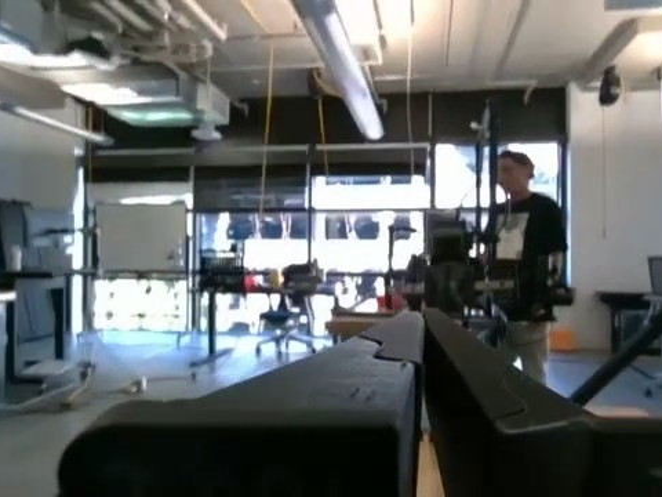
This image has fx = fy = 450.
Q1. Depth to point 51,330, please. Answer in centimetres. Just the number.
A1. 430.9

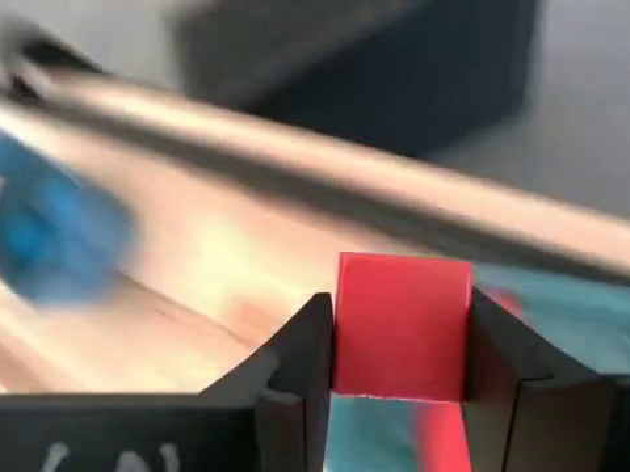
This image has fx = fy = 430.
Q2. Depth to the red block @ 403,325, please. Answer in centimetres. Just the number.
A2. 9.2

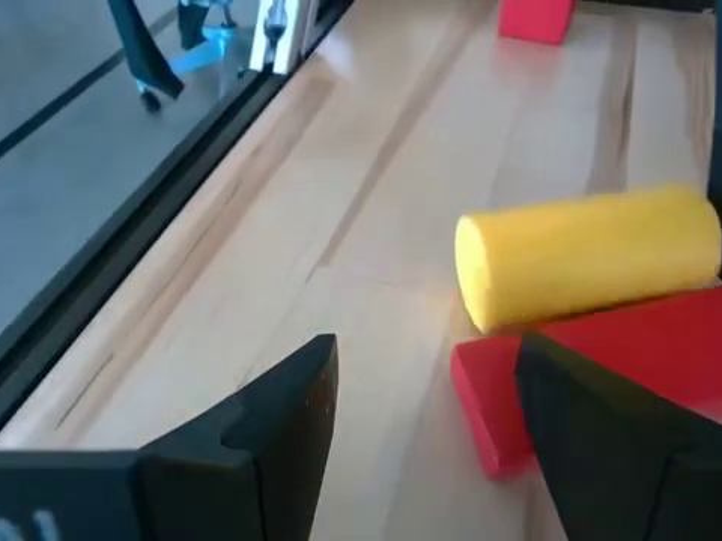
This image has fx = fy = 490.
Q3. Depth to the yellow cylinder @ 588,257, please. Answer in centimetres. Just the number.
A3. 11.2

